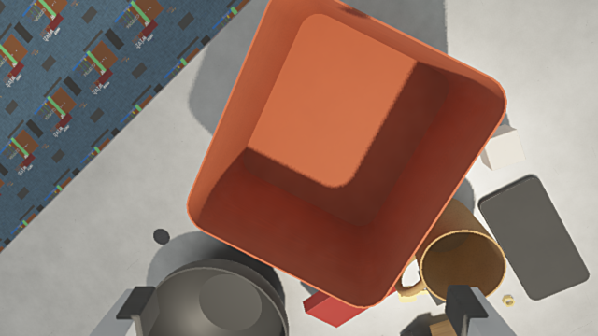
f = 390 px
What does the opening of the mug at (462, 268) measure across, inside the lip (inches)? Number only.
3
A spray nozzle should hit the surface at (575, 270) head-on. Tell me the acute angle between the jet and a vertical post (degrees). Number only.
0
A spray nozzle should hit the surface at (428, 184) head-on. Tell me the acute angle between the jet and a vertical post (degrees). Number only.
90
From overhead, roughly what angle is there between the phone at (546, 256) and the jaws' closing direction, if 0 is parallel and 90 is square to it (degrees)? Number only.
58
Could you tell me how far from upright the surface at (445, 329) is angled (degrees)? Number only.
0
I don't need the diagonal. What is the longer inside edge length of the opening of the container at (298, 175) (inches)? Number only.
9
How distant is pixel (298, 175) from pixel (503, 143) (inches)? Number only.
10
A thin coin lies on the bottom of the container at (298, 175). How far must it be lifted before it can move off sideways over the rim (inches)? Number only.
7
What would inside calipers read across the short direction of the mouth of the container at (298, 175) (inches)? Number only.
8
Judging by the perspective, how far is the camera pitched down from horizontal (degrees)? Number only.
73
